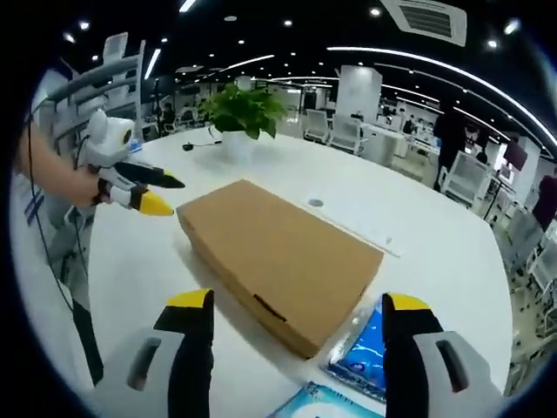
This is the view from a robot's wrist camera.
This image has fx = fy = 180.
Operator: How far away from the viewer does the spot at (280, 367) sit?
Robot: ~16.9cm
Operator: I want to know how far the spot at (339, 144) is from the camera.
Robot: ~269.9cm
Operator: which of the spot at (184, 211) and the tissue packs at (365, 353) does the camera see from farther away
Robot: The spot at (184, 211)
Operator: What distance is the spot at (372, 151) from the camera at?
Robot: ~277.6cm
Operator: Distance of the spot at (188, 226) from the lens?
Robot: ~24.5cm
Operator: What's the depth of the spot at (189, 262) in this frame?
Robot: ~28.8cm
Operator: Is the spot at (314, 314) less than 40cm from the camera? True or false?
Robot: True
Operator: Determine the distance from the spot at (372, 151) to the tissue packs at (365, 353).
Robot: ~315.5cm
